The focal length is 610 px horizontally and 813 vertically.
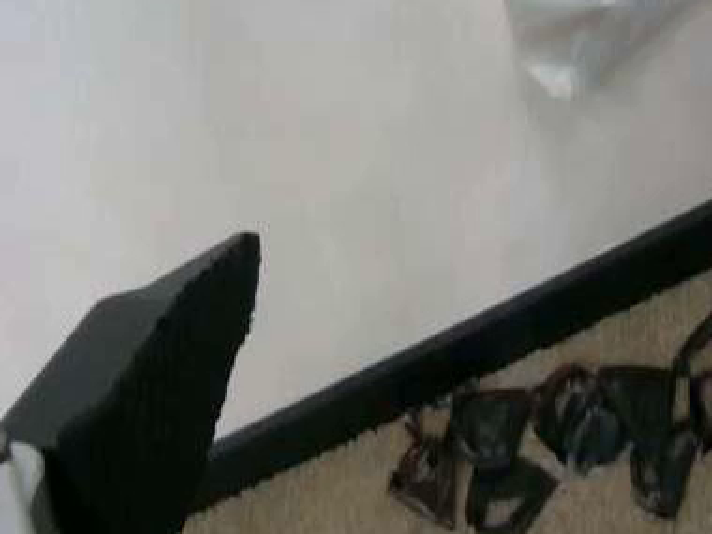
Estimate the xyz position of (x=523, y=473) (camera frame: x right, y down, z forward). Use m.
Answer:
(0.129, 0.118, 0.454)

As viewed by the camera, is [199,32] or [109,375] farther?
[199,32]

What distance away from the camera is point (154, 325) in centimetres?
9.4

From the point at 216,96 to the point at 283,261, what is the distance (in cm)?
10.4

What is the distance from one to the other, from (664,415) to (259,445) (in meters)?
0.33

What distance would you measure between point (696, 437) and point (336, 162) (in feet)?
0.97

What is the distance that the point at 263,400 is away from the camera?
20.54 inches

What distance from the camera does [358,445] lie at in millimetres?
535

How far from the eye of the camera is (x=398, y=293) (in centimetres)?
47.9

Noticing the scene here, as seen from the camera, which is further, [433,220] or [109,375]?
[433,220]

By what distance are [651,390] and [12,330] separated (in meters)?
0.47

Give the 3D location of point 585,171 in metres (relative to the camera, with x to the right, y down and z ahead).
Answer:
(0.173, -0.054, 0.437)

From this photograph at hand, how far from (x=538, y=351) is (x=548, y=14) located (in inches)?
9.20

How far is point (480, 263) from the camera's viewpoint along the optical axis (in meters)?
0.47

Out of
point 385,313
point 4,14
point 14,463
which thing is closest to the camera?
point 14,463

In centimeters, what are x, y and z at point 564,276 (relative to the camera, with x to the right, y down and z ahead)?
(17.2, 0.6, 48.0)

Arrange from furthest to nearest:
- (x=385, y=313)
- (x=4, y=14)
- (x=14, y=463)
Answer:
(x=385, y=313) > (x=4, y=14) > (x=14, y=463)

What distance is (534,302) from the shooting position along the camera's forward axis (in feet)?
1.59

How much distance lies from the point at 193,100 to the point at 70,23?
0.07 m

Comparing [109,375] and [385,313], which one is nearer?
[109,375]

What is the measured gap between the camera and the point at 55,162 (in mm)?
412

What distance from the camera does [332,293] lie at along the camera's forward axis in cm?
47.4

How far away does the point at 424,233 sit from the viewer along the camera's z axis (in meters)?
0.46
